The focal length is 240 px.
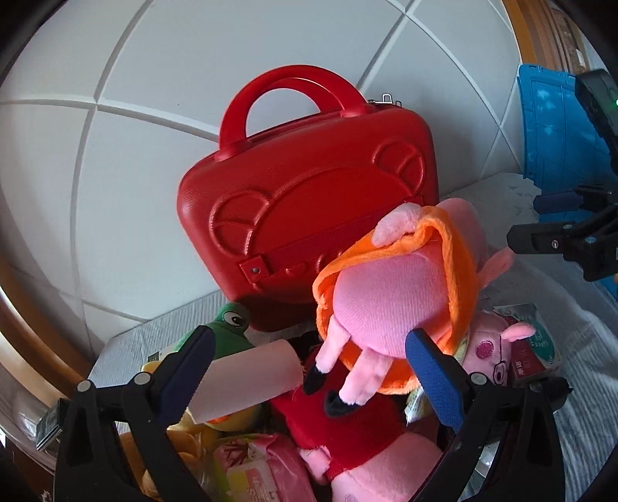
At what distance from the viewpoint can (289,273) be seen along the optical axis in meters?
0.25

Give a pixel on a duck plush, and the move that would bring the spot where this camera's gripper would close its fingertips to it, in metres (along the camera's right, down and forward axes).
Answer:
(228, 320), offset (-0.082, 0.027, 0.100)

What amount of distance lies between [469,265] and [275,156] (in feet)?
0.56

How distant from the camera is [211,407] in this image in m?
0.14

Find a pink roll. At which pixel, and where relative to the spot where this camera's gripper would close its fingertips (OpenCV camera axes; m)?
(247, 382), offset (-0.046, 0.057, 0.030)

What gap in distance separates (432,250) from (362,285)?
42mm

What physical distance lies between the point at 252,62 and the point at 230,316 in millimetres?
364

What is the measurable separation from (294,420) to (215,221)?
0.18 m

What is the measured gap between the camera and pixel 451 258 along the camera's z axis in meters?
0.09

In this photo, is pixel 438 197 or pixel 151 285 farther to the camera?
pixel 151 285

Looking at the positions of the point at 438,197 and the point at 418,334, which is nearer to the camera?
the point at 418,334

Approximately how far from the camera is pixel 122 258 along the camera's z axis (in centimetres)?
35.8

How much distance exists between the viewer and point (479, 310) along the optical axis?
0.18m

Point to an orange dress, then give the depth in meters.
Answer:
(393, 293), 0.112 meters

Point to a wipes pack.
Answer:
(262, 471)

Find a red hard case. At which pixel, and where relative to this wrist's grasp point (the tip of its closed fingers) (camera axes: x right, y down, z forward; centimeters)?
(309,204), offset (0.1, -8.7, 8.5)

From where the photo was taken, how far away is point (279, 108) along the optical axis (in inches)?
12.43

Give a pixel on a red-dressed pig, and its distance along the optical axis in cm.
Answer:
(347, 424), 14.0 cm

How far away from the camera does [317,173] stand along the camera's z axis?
202 mm

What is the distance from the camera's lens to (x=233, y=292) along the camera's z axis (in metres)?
0.25

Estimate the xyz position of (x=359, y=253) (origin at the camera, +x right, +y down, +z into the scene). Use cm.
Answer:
(2.7, -0.4, 12.4)

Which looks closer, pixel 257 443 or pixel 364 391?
pixel 364 391

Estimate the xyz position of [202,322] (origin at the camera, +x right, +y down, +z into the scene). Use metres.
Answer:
(-0.192, 0.110, 0.390)
